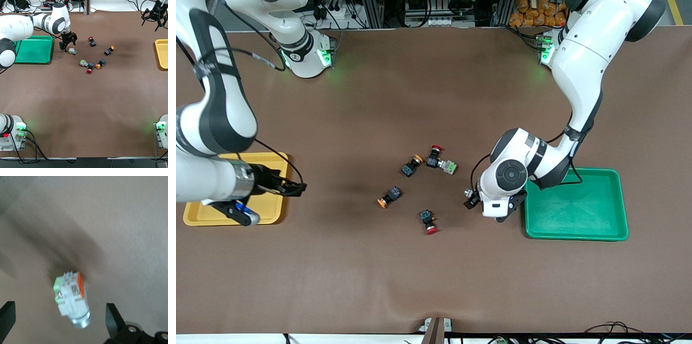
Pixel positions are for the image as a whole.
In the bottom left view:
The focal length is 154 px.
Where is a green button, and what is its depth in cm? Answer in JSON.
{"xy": [71, 299], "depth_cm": 16.3}
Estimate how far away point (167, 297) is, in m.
0.194
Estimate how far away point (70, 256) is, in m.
0.185
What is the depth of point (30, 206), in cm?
16.8
